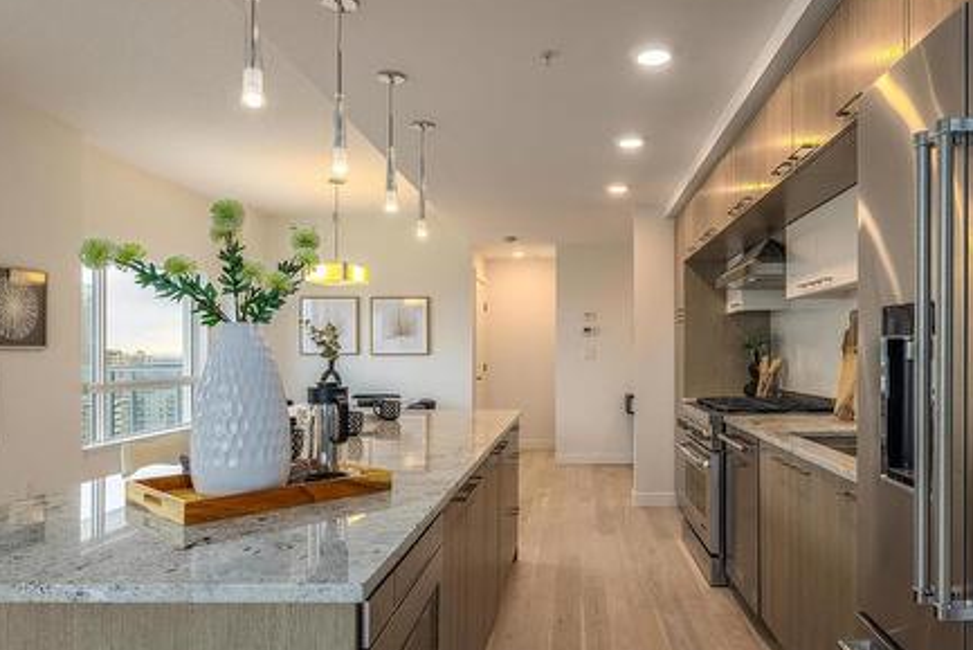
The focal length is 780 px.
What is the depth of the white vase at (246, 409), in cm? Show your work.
Edge pixels: (240, 322), (240, 493)
Actual size ~ 35.4 cm
Size in pixels = 493 - 322 = 171 px
Depth = focal length * actual size / size in pixels = 780 * 35.4 / 171 = 161.5 cm
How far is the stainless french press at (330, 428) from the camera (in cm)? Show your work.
Edge pixels: (329, 381), (326, 474)
Actual size ~ 25.2 cm
Size in pixels = sqrt((329 - 326)**2 + (474 - 381)**2) = 93 px
Depth = focal length * actual size / size in pixels = 780 * 25.2 / 93 = 211.4 cm
